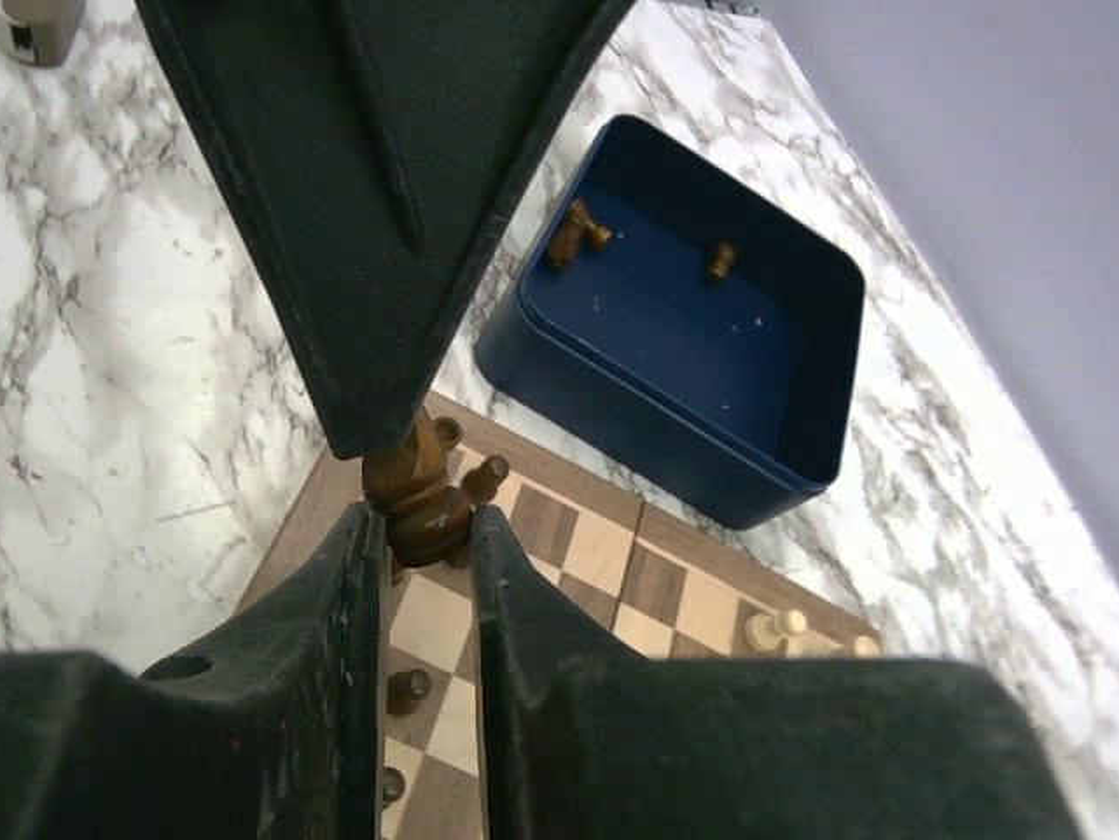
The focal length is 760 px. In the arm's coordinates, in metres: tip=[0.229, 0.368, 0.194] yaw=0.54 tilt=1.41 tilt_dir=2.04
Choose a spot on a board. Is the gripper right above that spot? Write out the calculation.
Board: at (661, 585)
Where the gripper would land: (430, 520)
Gap right in the image: about 0.161 m
Gap up in the image: about 0.050 m (measured parallel to the ground, though from here the point appears below the landing spot)
Image right, in the arm's axes = (cos(yaw), sin(yaw)) = (cos(0.54), sin(0.54)) = (0.858, 0.514)
Image up, in the arm's axes = (-sin(yaw), cos(yaw)) = (-0.514, 0.858)
Move = gap right * image right + gap up * image up = 0.161 * (0.858, 0.514) + 0.050 * (-0.514, 0.858) = (0.112, 0.126) m
Target = tip + move = (0.229, 0.368) + (0.112, 0.126) = (0.341, 0.494) m
Distance to move = sqrt(0.112^2 + 0.126^2) = 0.169 m
Lined up (within 0.02 m)? 0.169 >= 0.02, so no
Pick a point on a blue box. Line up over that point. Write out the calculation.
Blue box: at (691, 375)
Where the gripper would land: (430, 520)
Gap right in the image: about 0.216 m
Gap up in the image: about 0.190 m
Image right, in the arm's axes = (cos(yaw), sin(yaw)) = (cos(0.54), sin(0.54)) = (0.858, 0.514)
Image up, in the arm's axes = (-sin(yaw), cos(yaw)) = (-0.514, 0.858)
Move = gap right * image right + gap up * image up = 0.216 * (0.858, 0.514) + 0.190 * (-0.514, 0.858) = (0.088, 0.274) m
Target = tip + move = (0.229, 0.368) + (0.088, 0.274) = (0.317, 0.642) m
Distance to move = sqrt(0.088^2 + 0.274^2) = 0.288 m
Lined up already (within 0.02 m)? 0.288 >= 0.02, so no
